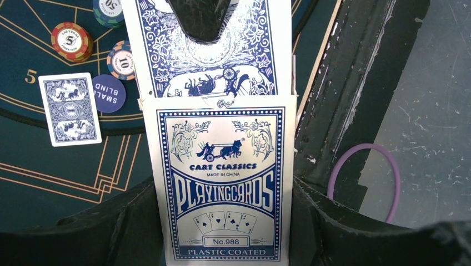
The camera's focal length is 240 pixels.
Query: Quick check: the card seen at 71,112 wider than 5.8 inches?
Result: nope
